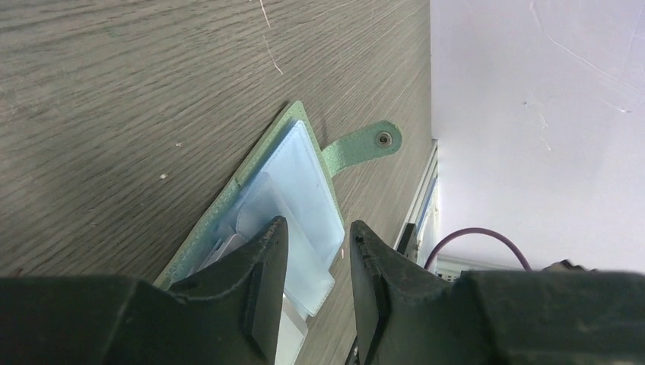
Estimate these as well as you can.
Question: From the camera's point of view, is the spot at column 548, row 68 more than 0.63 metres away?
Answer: nope

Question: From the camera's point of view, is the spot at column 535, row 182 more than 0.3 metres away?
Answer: yep

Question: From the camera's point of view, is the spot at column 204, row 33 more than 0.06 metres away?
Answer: yep

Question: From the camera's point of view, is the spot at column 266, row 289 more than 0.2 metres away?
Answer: nope

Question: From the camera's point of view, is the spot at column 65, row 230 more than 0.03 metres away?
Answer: yep

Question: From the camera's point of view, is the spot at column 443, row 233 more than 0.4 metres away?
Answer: yep

